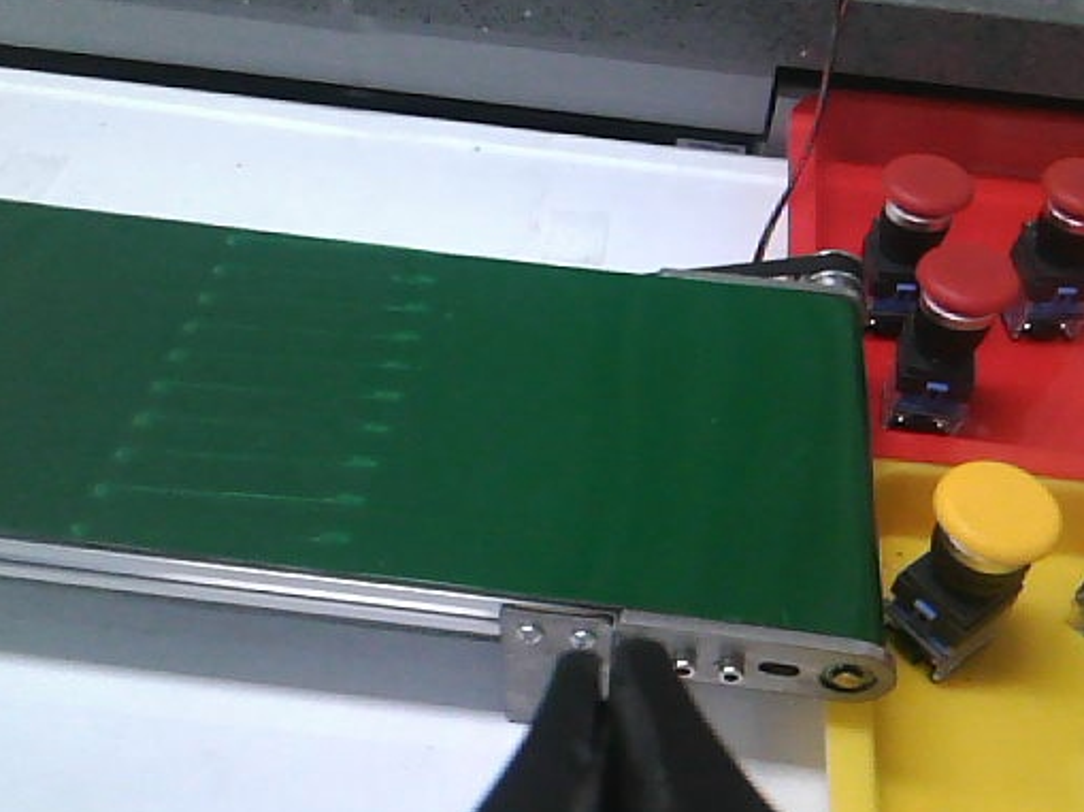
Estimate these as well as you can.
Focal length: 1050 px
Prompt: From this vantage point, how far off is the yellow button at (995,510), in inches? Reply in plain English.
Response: The camera sees the yellow button at (995,510) at a depth of 12.5 inches.

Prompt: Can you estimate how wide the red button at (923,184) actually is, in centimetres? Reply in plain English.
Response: The red button at (923,184) measures 3.5 centimetres across.

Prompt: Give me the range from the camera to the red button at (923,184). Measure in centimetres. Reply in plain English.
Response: From the lens, the red button at (923,184) is about 42.8 centimetres away.

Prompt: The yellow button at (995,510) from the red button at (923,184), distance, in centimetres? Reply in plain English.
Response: The real-world distance between the yellow button at (995,510) and the red button at (923,184) is approximately 16.7 centimetres.

